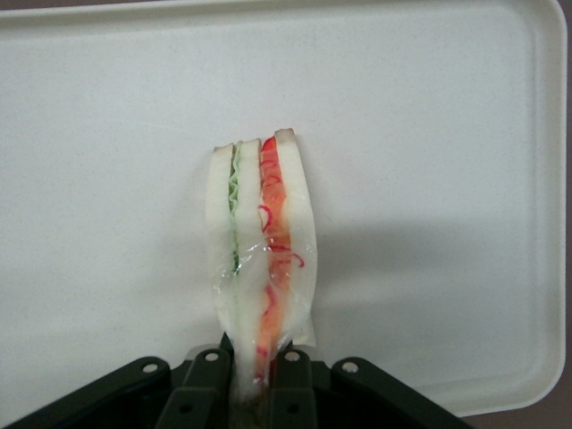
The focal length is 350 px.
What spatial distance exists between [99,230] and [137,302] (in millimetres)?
49

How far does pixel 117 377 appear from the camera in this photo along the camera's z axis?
0.105 m

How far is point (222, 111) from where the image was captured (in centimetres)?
20.1

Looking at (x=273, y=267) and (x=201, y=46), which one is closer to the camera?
(x=273, y=267)

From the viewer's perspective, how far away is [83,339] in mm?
211

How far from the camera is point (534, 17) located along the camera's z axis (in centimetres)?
20.7

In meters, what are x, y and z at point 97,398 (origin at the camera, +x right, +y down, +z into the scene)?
(-0.053, 0.050, 0.096)

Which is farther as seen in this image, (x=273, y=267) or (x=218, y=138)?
(x=218, y=138)

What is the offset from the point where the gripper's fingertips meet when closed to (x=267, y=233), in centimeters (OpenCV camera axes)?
(0.4, -4.6, -2.2)

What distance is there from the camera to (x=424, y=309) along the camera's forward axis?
0.737ft

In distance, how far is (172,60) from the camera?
196 mm

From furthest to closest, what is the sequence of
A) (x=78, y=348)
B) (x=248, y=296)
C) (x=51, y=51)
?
(x=78, y=348), (x=51, y=51), (x=248, y=296)

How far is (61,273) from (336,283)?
0.546 ft

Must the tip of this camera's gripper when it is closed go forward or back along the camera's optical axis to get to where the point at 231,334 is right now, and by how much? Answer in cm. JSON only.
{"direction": "back", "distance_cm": 3.4}

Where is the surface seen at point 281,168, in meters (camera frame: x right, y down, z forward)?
(-0.003, -0.024, 0.167)

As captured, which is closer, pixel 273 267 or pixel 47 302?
pixel 273 267

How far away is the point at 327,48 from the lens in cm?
20.1

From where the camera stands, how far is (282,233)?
14.1 cm

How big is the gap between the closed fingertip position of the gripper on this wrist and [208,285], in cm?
6.2

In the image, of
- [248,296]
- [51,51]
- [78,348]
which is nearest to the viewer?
[248,296]

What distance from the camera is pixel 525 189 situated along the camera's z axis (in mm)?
220

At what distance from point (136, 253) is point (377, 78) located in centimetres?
17.8

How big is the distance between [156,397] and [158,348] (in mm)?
119

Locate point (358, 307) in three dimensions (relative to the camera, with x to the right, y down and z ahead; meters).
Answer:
(0.045, 0.056, 0.221)

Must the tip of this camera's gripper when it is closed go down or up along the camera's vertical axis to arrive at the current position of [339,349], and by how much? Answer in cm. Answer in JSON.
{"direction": "down", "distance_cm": 3.2}

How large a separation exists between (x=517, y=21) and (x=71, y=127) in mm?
270

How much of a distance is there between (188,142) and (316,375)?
148mm
